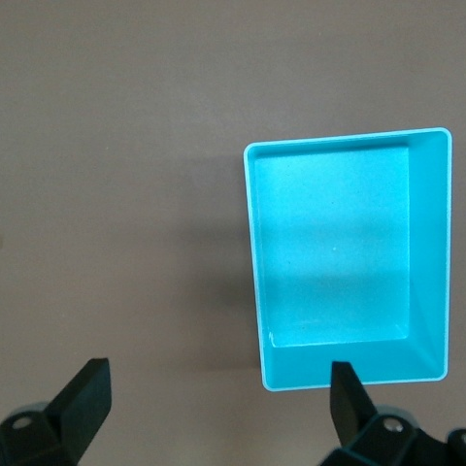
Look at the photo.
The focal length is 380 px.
For the fingers to point straight at the open box near (426,243), how much horizontal and vertical travel is needed? (in centimeters)
right by 25.2 centimeters, up by 0.9 centimeters
How far forward must the end effector still travel before its fingertips draw level with the open box near (426,243)? (in centimeters)
~33.7 centimeters
